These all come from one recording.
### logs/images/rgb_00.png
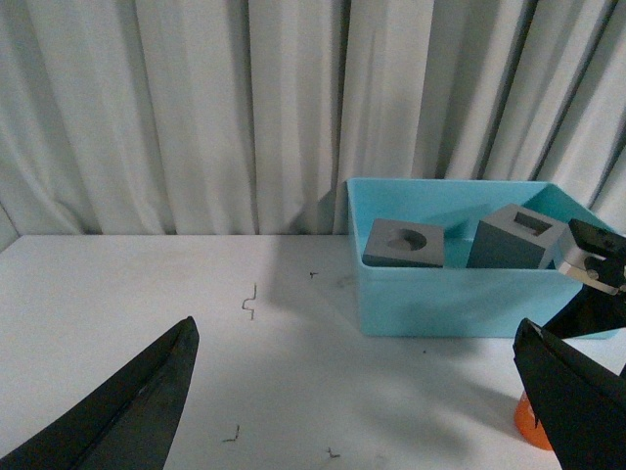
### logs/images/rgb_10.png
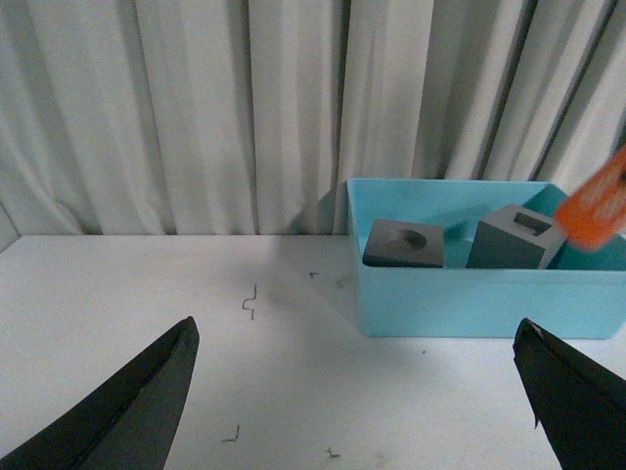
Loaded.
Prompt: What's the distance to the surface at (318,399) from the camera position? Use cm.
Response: about 38.4 centimeters

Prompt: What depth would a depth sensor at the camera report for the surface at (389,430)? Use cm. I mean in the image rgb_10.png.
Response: about 35.7 centimeters

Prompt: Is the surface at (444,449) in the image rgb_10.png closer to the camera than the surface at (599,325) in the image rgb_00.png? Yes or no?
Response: no

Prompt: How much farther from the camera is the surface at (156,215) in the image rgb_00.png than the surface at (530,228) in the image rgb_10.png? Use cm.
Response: 10.5 centimeters

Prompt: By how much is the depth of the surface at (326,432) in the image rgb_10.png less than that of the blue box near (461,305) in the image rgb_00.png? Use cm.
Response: 6.7 centimeters

